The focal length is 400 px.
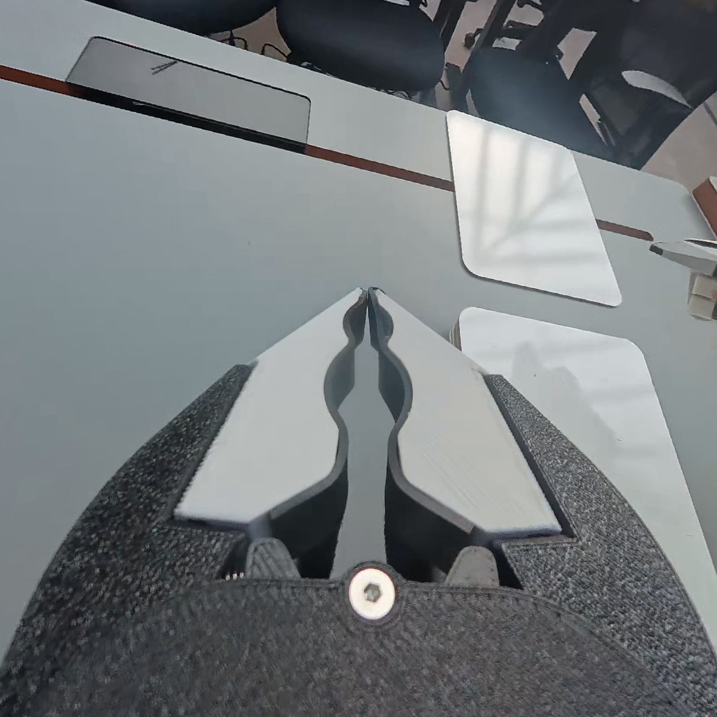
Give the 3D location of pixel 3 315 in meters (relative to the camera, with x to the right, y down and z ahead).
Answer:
(-0.263, -0.033, 0.301)

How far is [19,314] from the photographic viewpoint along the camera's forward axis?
0.304m

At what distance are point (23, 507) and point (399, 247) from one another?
38.2cm

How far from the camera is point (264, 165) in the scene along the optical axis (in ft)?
1.428

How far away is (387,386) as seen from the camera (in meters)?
0.108

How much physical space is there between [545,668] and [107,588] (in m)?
0.057

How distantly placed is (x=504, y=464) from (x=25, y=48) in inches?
24.23

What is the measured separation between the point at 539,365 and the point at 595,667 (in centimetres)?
38.2

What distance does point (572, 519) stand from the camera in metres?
0.066

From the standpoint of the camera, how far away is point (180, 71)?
0.460m

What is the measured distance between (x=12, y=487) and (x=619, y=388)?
514mm

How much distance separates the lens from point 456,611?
0.169 feet

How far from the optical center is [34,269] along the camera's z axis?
12.62 inches

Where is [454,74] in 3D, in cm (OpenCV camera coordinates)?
(49.8, -146.1, 195.3)

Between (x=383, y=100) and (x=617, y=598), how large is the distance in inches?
25.11

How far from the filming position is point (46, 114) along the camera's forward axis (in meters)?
0.384

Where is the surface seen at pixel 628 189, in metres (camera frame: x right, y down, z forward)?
(0.446, -0.280, 0.634)

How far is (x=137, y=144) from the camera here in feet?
1.309
